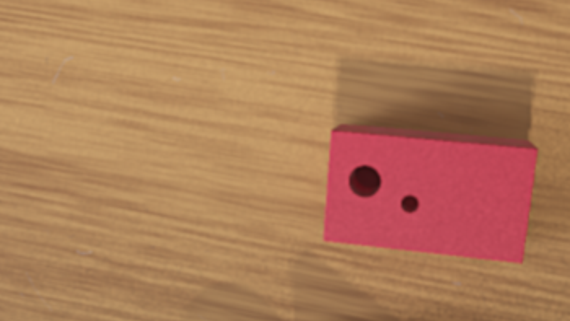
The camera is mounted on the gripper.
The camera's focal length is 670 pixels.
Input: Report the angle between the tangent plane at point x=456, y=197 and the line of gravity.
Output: 90°
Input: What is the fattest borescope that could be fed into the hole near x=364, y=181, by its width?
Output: 0.014 metres
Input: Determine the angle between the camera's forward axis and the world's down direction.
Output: 16°
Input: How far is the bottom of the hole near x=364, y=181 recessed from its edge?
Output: 0.023 metres
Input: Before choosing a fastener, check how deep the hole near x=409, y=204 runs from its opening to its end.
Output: 0.010 metres
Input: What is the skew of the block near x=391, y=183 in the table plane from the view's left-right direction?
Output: 3°
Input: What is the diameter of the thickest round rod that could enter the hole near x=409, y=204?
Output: 0.008 metres
